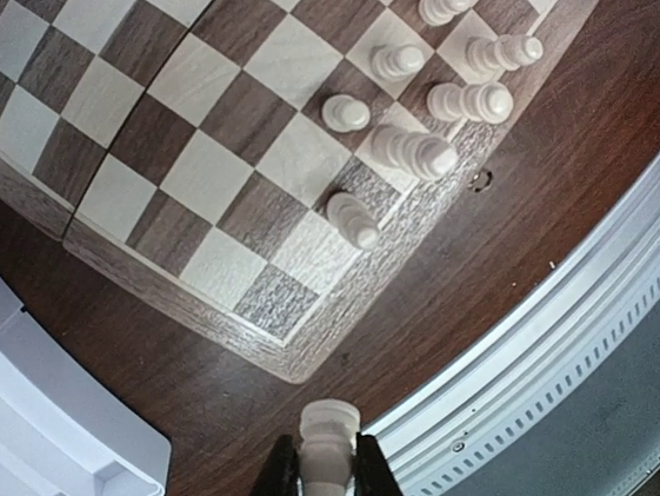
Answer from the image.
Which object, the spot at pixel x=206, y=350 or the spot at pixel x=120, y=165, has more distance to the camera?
The spot at pixel x=206, y=350

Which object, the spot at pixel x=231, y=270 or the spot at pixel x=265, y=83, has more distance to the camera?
The spot at pixel x=231, y=270

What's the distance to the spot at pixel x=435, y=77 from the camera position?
Around 16.4 cm

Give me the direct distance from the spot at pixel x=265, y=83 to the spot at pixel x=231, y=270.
Around 8.3 cm

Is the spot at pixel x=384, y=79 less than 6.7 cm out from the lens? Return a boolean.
False

